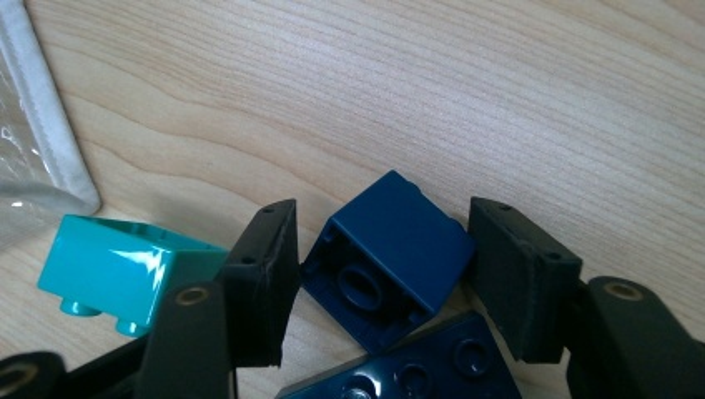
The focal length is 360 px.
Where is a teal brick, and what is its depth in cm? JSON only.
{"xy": [115, 270], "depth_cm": 8.4}
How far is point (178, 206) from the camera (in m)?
0.119
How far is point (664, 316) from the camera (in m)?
0.056
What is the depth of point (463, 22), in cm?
11.9
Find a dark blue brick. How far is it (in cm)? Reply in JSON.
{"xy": [389, 258], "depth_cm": 7.7}
